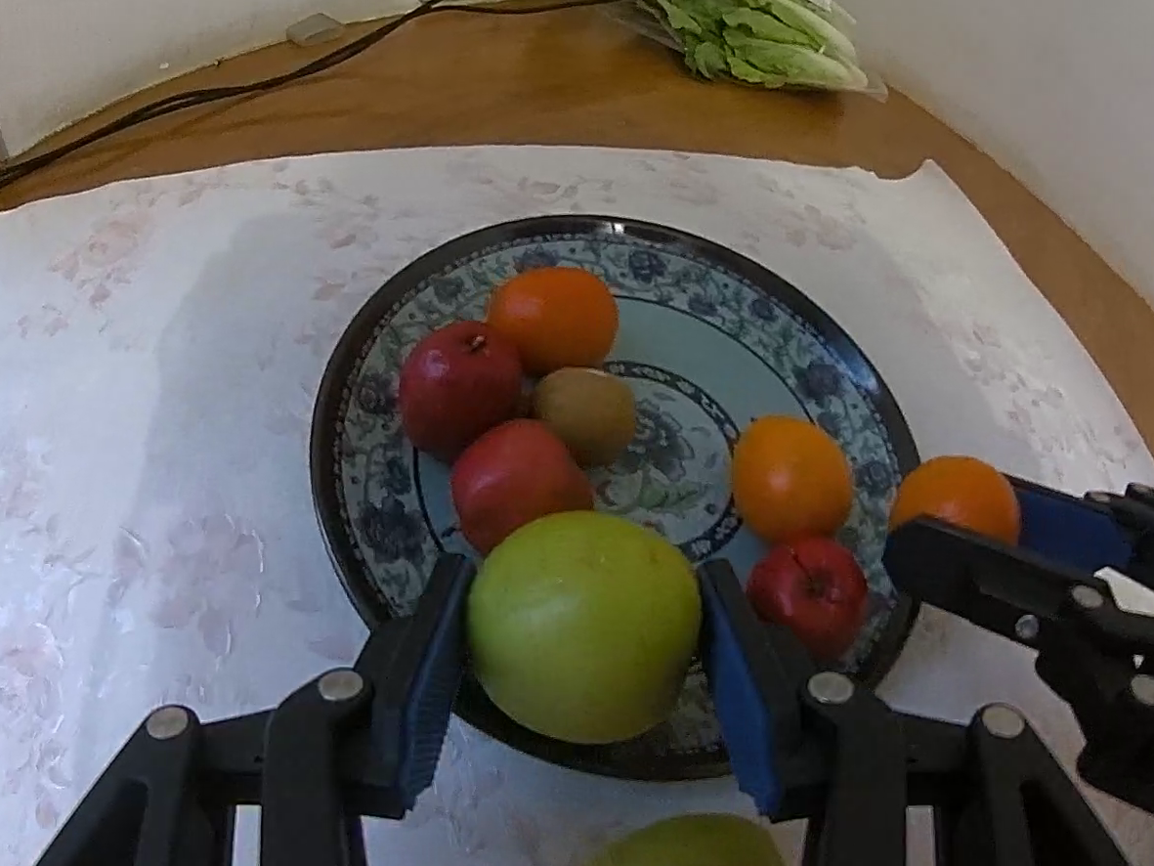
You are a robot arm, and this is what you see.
Q: I need the width of the green apple at (584, 607). I need it in inches.
A: Close to 1.6 inches.
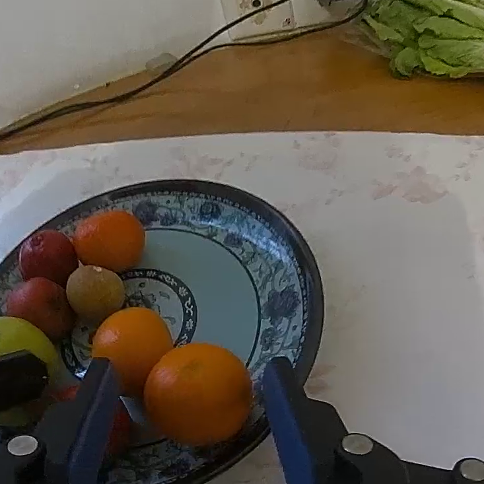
Q: I need the width of the orange at (197, 390). I need it in inches.
A: Close to 1.4 inches.
